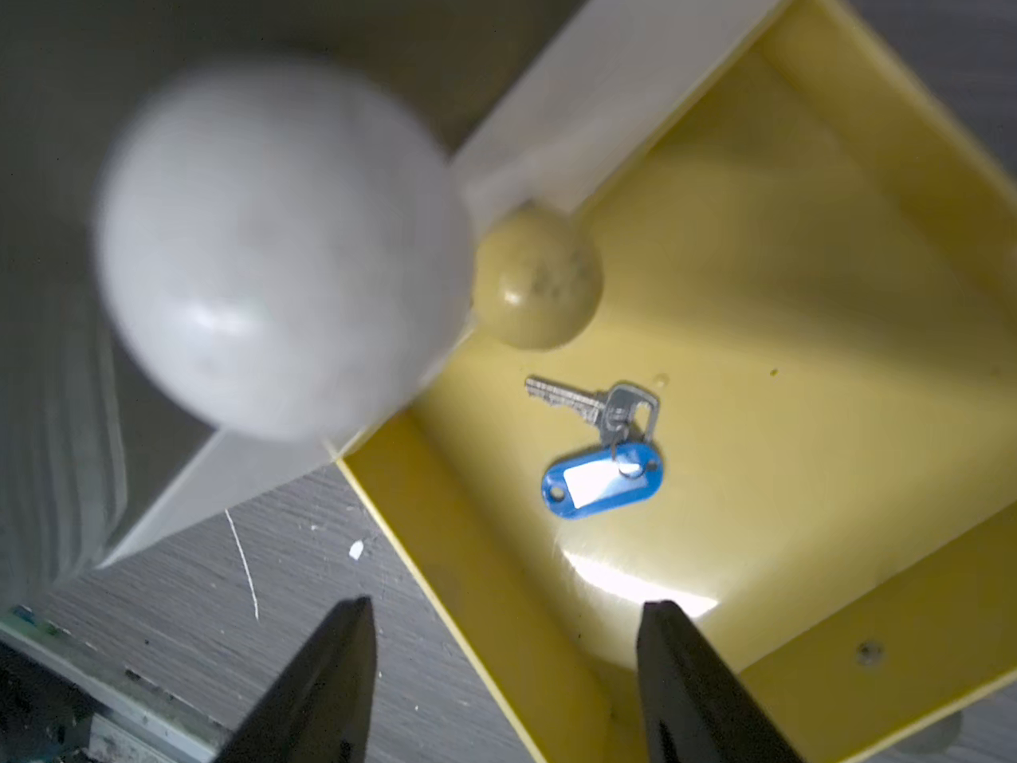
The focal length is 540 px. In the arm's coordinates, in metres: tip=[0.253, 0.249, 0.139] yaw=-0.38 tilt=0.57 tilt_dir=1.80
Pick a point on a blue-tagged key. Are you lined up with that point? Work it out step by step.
Blue-tagged key: pixel (604, 480)
Spot straight below the gripper: (629, 457)
Error right in the image ≈ -0.010 m
Error up in the image ≈ -0.010 m
Image right, in the arm's axes = (cos(yaw), sin(yaw)) = (cos(-0.38), sin(-0.38)) = (0.929, -0.371)
Image up, in the arm's axes = (-sin(yaw), cos(yaw)) = (0.371, 0.929)
Move = error right * image right + error up * image up = -0.010 * (0.929, -0.371) + (-0.010) * (0.371, 0.929) = (-0.013, -0.006) m
Goal = tip + move = (0.253, 0.249) + (-0.013, -0.006) = (0.240, 0.243) m
Length of the move = sqrt((-0.013)^2 + (-0.006)^2) = 0.014 m
Lined up (within 0.02 m)? 0.014 < 0.02, so yes
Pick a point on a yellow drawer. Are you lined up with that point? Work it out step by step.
Yellow drawer: pixel (960, 466)
Spot straight below the gripper: (629, 457)
Error right in the image ≈ 0.110 m
Error up in the image ≈ 0.005 m
Image right, in the arm's axes = (cos(yaw), sin(yaw)) = (cos(-0.38), sin(-0.38)) = (0.929, -0.371)
Image up, in the arm's axes = (-sin(yaw), cos(yaw)) = (0.371, 0.929)
Move = error right * image right + error up * image up = 0.110 * (0.929, -0.371) + 0.005 * (0.371, 0.929) = (0.104, -0.036) m
Goal = tip + move = (0.253, 0.249) + (0.104, -0.036) = (0.357, 0.213) m
Length of the move = sqrt(0.104^2 + (-0.036)^2) = 0.110 m
Lined up (within 0.02 m)? 0.110 >= 0.02, so no
